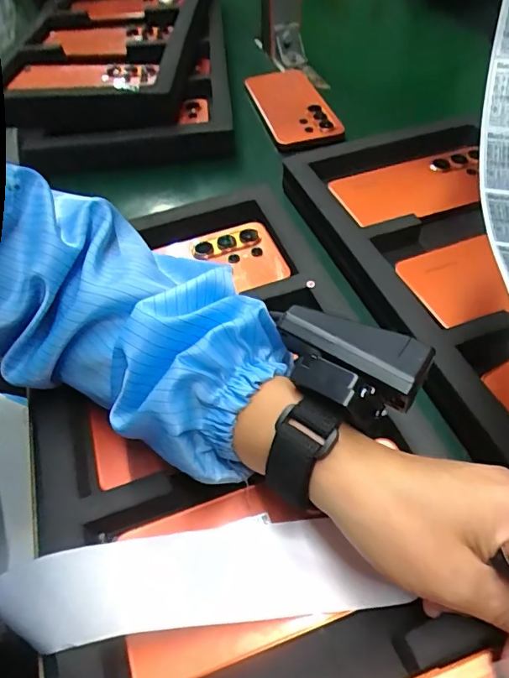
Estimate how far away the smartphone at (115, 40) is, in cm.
58.8
